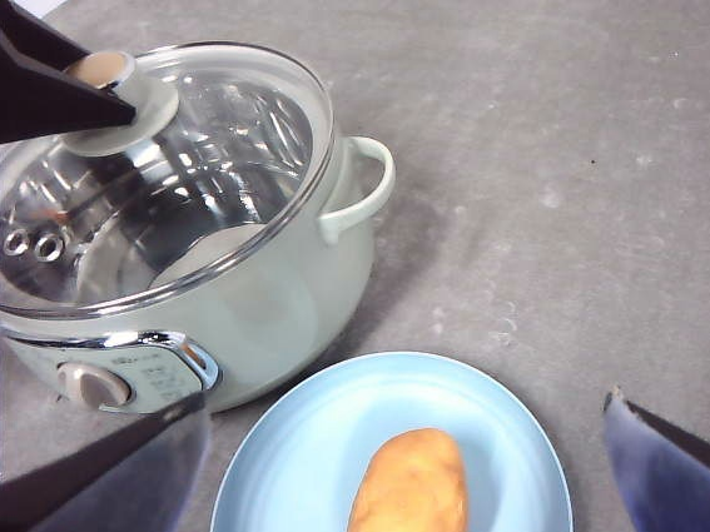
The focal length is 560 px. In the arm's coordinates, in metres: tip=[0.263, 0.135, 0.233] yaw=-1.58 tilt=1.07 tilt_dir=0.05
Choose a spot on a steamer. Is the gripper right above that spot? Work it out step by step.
Steamer: at (287, 301)
Spot straight below the gripper: below the image
Error right in the image ≈ -0.083 m
Error up in the image ≈ 0.141 m
Image right, in the arm's axes = (cos(yaw), sin(yaw)) = (cos(-1.58), sin(-1.58)) = (-0.009, -1.000)
Image up, in the arm's axes = (-sin(yaw), cos(yaw)) = (1.000, -0.009)
Move = error right × image right + error up × image up = -0.083 × (-0.009, -1.000) + 0.141 × (1.000, -0.009) = (0.142, 0.082) m
Goal = tip + move = (0.263, 0.135) + (0.142, 0.082) = (0.405, 0.217) m
Length of the move = √(0.142² + 0.082²) = 0.164 m
Lined up (within 0.02 m)? 0.164 ≥ 0.02, so no
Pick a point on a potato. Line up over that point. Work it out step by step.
Potato: at (408, 501)
Spot straight below the gripper: below the image
Error right in the image ≈ -0.015 m
Error up in the image ≈ 0.037 m
Image right, in the arm's axes = (cos(yaw), sin(yaw)) = (cos(-1.58), sin(-1.58)) = (-0.009, -1.000)
Image up, in the arm's axes = (-sin(yaw), cos(yaw)) = (1.000, -0.009)
Move = error right × image right + error up × image up = -0.015 × (-0.009, -1.000) + 0.037 × (1.000, -0.009) = (0.037, 0.015) m
Goal = tip + move = (0.263, 0.135) + (0.037, 0.015) = (0.300, 0.150) m
Length of the move = √(0.037² + 0.015²) = 0.040 m
Lined up before moving (within 0.02 m)? 0.040 ≥ 0.02, so no
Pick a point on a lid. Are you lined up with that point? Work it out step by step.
Lid: at (210, 163)
Spot straight below the gripper: below the image
Error right in the image ≈ -0.169 m
Error up in the image ≈ 0.293 m
Image right, in the arm's axes = (cos(yaw), sin(yaw)) = (cos(-1.58), sin(-1.58)) = (-0.009, -1.000)
Image up, in the arm's axes = (-sin(yaw), cos(yaw)) = (1.000, -0.009)
Move = error right × image right + error up × image up = -0.169 × (-0.009, -1.000) + 0.293 × (1.000, -0.009) = (0.295, 0.166) m
Goal = tip + move = (0.263, 0.135) + (0.295, 0.166) = (0.558, 0.301) m
Length of the move = √(0.295² + 0.166²) = 0.338 m
Lined up (within 0.02 m)? 0.338 ≥ 0.02, so no
